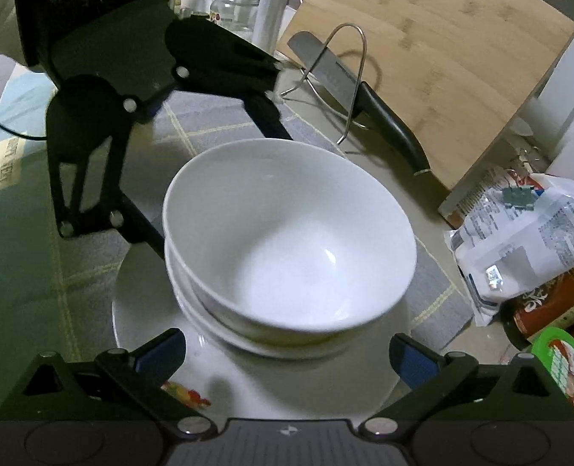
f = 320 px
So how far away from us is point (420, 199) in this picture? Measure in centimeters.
35.0 centimeters
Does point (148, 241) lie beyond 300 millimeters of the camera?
no
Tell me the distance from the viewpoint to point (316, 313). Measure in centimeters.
13.4 centimeters
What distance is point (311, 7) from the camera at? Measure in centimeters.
38.8 centimeters
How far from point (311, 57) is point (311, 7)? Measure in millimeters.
96 millimeters
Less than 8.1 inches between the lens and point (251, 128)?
no
